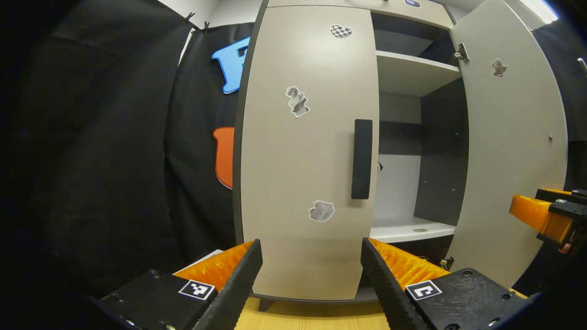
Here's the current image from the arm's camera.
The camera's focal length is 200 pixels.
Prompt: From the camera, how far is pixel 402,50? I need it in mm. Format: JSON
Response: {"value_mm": 470}

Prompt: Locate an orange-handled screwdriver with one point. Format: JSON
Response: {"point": null}

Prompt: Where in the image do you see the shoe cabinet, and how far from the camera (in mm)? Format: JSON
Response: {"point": [307, 147], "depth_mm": 340}

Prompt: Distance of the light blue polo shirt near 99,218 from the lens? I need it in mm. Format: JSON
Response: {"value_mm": null}

